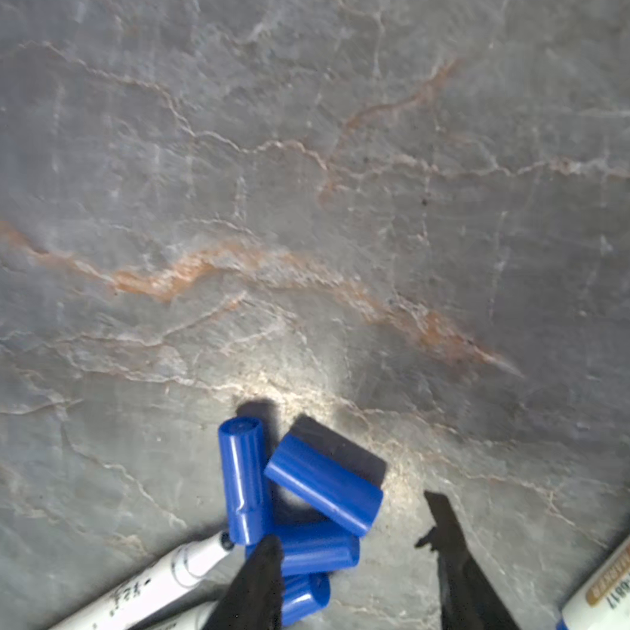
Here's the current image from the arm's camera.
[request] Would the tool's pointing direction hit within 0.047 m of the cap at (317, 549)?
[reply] Yes.
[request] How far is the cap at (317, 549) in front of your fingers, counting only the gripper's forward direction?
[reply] 0.02 m.
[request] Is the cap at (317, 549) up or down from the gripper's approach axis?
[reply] Down.
